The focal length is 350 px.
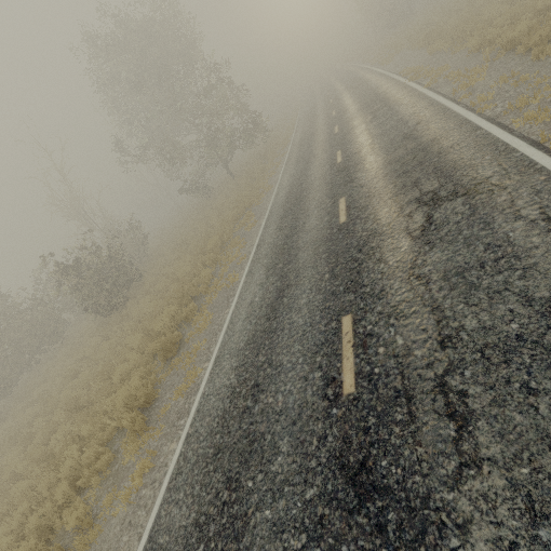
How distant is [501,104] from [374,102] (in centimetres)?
916

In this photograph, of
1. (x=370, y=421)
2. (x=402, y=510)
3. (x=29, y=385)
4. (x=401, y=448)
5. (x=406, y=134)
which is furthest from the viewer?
(x=29, y=385)

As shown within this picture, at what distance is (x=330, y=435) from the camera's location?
4241mm

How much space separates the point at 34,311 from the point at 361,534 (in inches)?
993

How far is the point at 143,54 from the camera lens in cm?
2192

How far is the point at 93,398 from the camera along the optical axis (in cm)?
1185

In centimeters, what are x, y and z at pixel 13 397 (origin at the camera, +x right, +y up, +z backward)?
(-1615, -747, -2131)

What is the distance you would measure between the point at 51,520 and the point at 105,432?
6.31 ft

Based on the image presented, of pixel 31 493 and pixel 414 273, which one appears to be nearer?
pixel 414 273

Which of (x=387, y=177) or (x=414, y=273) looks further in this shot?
(x=387, y=177)

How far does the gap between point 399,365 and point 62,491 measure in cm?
796

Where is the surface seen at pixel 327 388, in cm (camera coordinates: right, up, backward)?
(73, -156, -484)

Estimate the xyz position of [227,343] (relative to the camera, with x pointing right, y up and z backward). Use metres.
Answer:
(-1.12, -1.56, -8.08)

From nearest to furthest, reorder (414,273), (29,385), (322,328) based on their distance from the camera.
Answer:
(414,273)
(322,328)
(29,385)

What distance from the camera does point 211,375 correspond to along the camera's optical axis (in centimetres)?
748

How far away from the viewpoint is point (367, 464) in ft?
12.1

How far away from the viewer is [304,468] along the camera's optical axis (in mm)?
4155

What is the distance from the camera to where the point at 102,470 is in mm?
7762

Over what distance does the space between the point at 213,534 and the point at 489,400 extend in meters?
3.62

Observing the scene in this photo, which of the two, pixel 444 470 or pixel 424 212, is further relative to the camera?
pixel 424 212

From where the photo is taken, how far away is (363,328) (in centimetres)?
524

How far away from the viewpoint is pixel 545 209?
478 centimetres

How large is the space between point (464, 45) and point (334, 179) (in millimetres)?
8827
